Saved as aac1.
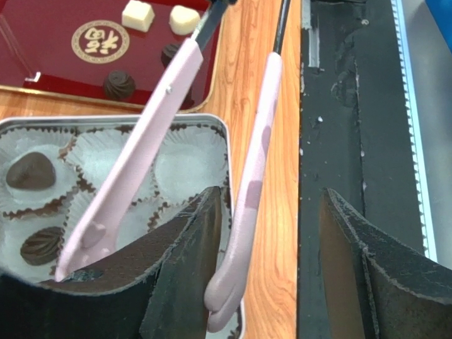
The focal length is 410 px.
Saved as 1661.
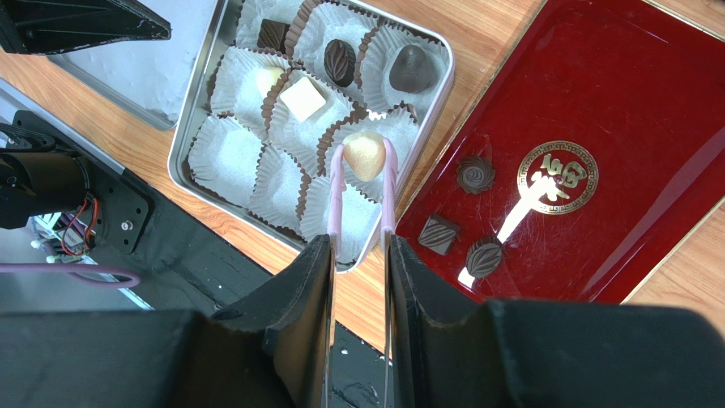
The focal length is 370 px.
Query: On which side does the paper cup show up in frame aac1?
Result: Left.
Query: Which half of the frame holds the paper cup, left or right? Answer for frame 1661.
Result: Left.
